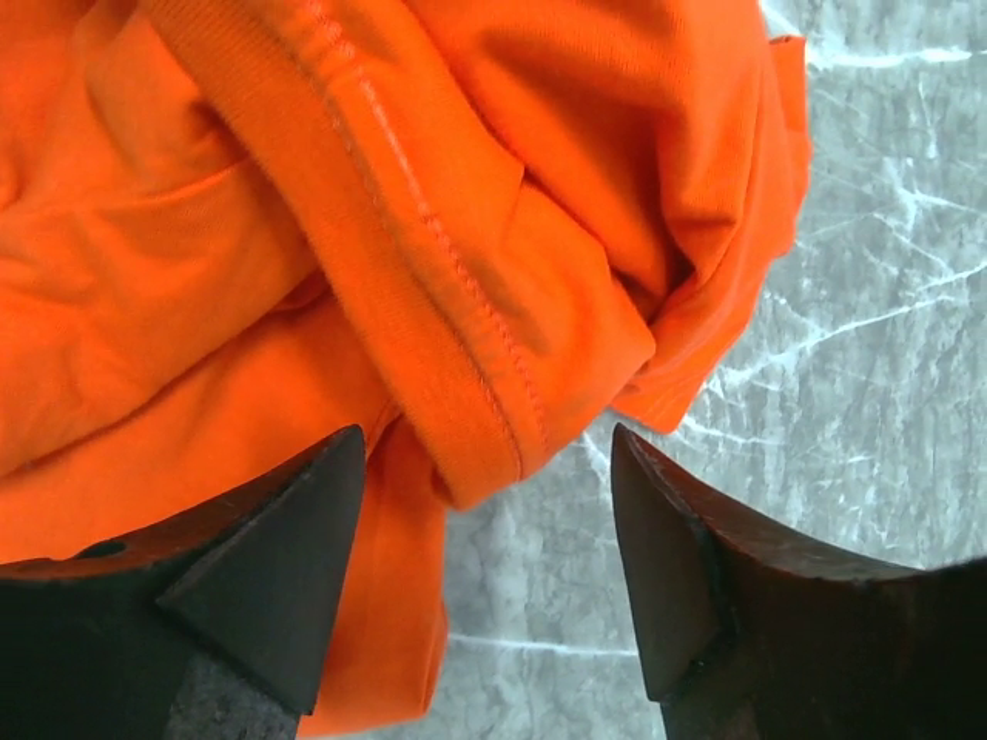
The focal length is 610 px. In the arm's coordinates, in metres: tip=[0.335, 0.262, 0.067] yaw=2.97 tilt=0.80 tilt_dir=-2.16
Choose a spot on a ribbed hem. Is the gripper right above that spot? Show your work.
Ribbed hem: pixel (448, 370)
Spot straight below the gripper: (483, 441)
Offset right in the picture ≈ -0.014 m
Offset up in the picture ≈ 0.021 m
Picture right, in the arm's axes = (cos(yaw), sin(yaw)) = (cos(2.97), sin(2.97)) = (-0.985, 0.171)
Picture up, in the arm's axes = (-sin(yaw), cos(yaw)) = (-0.171, -0.985)
Move = offset right * picture right + offset up * picture up = -0.014 * (-0.985, 0.171) + 0.021 * (-0.171, -0.985) = (0.010, -0.023) m
Target = tip + move = (0.335, 0.262) + (0.010, -0.023) = (0.345, 0.239) m
Distance to move = sqrt(0.010^2 + (-0.023)^2) = 0.025 m
Lined up (within 0.02 m)? 0.025 >= 0.02, so no
